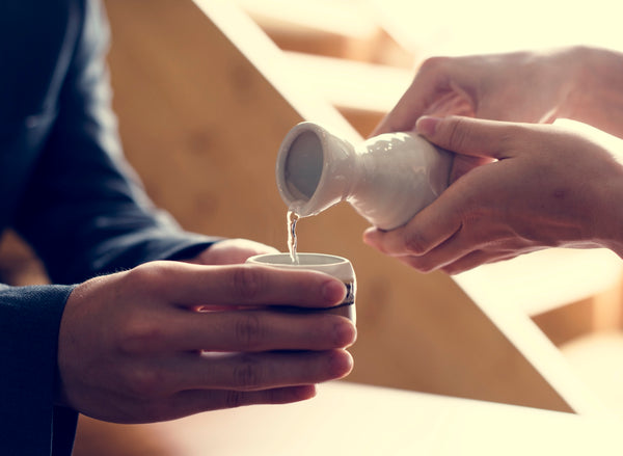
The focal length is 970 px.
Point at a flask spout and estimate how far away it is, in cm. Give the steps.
Position in the image: (312, 169)
Opposite edges: (309, 215), (315, 124)
Apparent span = √((315 - 309)² + (215 - 124)²) = 91 px
Actual span ≈ 5.1 cm
Depth = focal length · actual span / apparent span = 970 · 5.1 / 91 = 54.4 cm
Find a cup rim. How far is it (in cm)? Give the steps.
Position in the image: (302, 260)
Opposite edges: (247, 259), (350, 262)
Apparent span = √((350 - 247)² + (262 - 259)²) = 103 px
Actual span ≈ 5.6 cm
Depth = focal length · actual span / apparent span = 970 · 5.6 / 103 = 52.7 cm
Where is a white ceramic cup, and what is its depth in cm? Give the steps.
Position in the image: (321, 266)
Opposite edges: (250, 257), (354, 294)
Apparent span = √((354 - 250)² + (294 - 257)²) = 110 px
Actual span ≈ 5.7 cm
Depth = focal length · actual span / apparent span = 970 · 5.7 / 110 = 50.3 cm
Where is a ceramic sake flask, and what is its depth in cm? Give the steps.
Position in the image: (361, 173)
Opposite edges: (276, 167), (447, 180)
Apparent span = √((447 - 276)² + (180 - 167)²) = 171 px
Actual span ≈ 9.7 cm
Depth = focal length · actual span / apparent span = 970 · 9.7 / 171 = 55.0 cm
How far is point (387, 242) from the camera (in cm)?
60.6
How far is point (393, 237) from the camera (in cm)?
60.0
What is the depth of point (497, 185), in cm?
55.5
